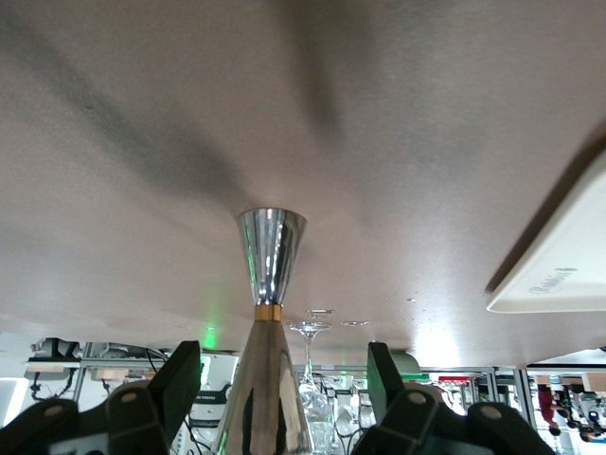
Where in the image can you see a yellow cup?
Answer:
There isn't a yellow cup in this view.
